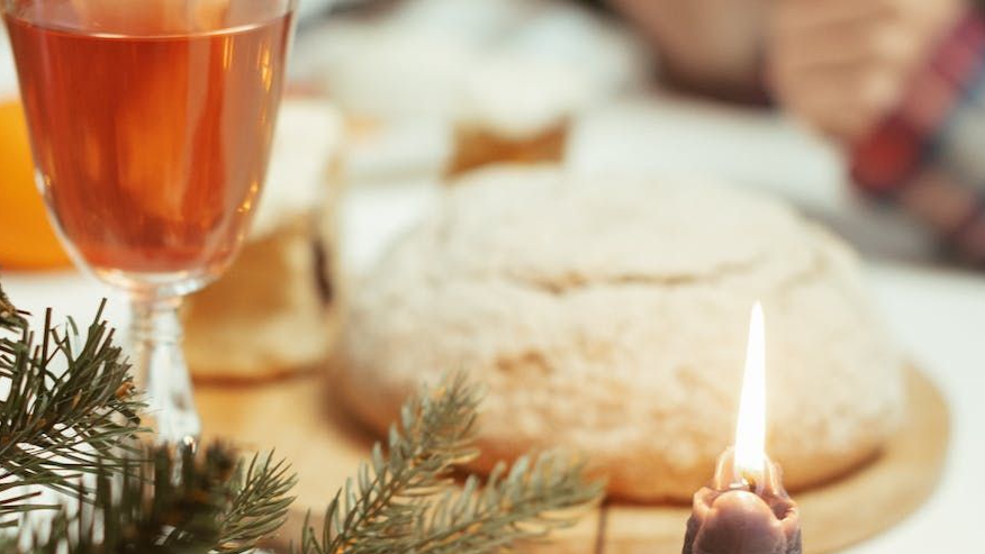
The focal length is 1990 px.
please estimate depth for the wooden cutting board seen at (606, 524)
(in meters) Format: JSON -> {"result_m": 0.680}
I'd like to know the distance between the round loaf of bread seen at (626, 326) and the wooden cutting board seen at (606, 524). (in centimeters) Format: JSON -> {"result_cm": 7.2}
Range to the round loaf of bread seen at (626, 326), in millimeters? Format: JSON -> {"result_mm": 704}
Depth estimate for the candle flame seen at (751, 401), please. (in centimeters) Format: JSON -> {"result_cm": 49.5}
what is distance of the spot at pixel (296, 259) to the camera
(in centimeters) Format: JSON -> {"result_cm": 81.4}
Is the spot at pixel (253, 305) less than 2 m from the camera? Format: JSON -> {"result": true}
